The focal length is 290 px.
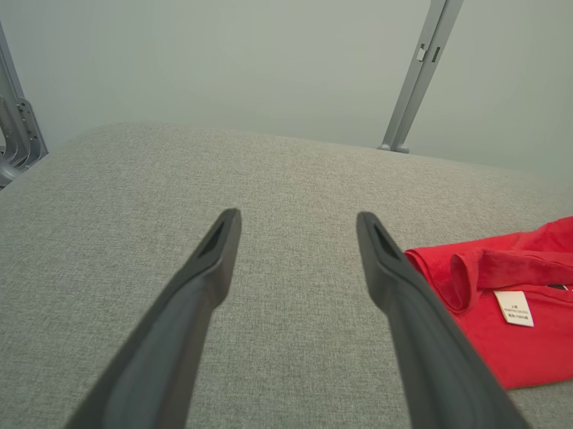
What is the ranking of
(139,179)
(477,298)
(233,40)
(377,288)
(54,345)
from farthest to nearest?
(233,40), (139,179), (477,298), (54,345), (377,288)

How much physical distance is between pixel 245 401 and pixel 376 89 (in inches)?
27.35

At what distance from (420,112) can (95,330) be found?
785 mm

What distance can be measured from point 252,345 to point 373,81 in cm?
65.9

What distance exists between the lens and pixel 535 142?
75.7cm

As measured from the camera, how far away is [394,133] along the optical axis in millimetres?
760

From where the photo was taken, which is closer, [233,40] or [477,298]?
[477,298]

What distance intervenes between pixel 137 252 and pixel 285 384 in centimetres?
15.4

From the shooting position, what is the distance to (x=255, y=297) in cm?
22.2

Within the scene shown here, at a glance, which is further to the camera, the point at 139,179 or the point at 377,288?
the point at 139,179

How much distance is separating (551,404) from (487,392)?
22.6 centimetres

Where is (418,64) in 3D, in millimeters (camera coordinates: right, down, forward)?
(301, -343, 639)

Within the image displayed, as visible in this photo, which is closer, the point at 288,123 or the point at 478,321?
the point at 478,321

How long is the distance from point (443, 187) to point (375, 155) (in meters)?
0.11

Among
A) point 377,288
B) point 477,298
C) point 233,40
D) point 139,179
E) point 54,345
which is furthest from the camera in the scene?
point 233,40

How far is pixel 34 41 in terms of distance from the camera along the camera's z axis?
1.994 ft

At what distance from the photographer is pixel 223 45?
0.63 meters

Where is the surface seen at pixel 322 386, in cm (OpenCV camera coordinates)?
(2.3, 10.8, 18.4)

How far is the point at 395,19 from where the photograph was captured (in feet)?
1.94

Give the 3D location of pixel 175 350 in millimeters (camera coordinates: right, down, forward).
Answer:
(-24, 29, 63)

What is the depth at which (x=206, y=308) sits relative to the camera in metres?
0.08

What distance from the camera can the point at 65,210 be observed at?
10.67 inches

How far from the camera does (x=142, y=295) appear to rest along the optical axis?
0.21m
